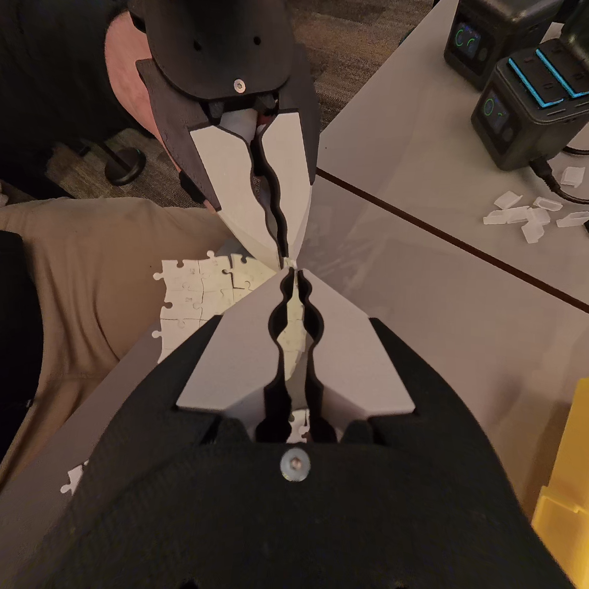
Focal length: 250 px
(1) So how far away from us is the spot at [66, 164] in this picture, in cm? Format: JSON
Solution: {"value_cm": 151.2}
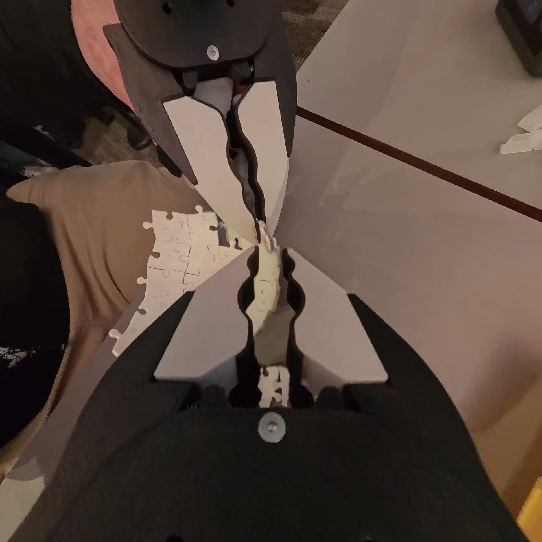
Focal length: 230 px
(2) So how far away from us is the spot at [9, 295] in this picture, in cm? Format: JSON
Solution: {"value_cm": 23.1}
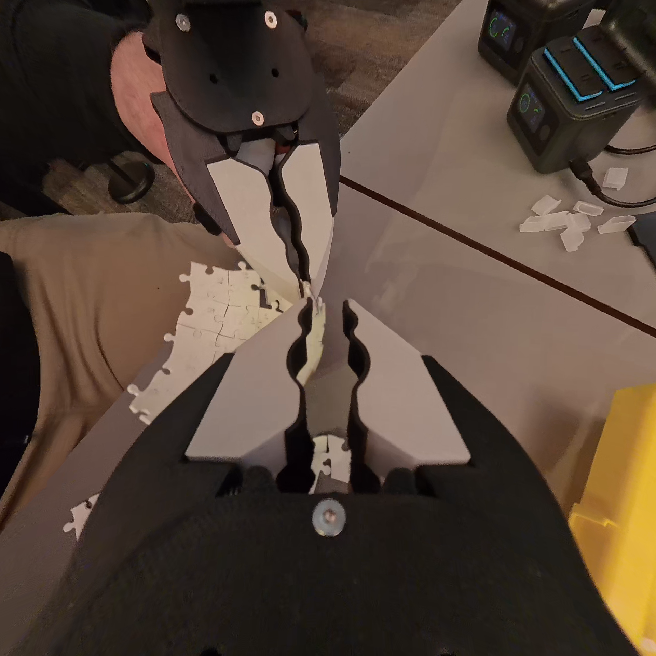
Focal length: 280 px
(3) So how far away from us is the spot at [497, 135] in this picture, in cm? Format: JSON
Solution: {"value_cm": 24.6}
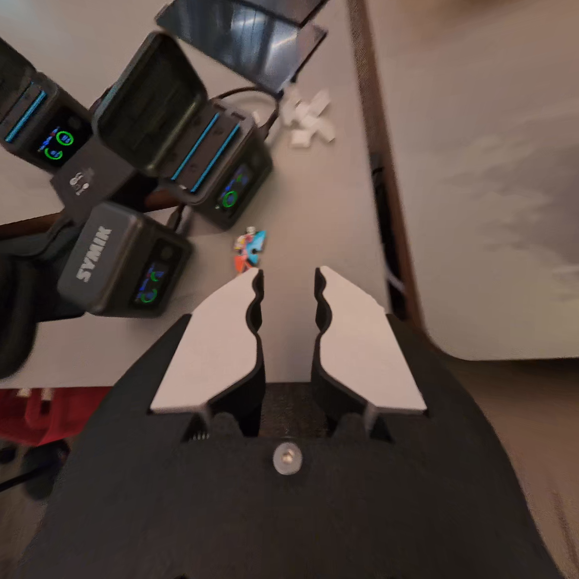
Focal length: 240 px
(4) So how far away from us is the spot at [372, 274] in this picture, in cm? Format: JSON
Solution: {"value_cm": 17.7}
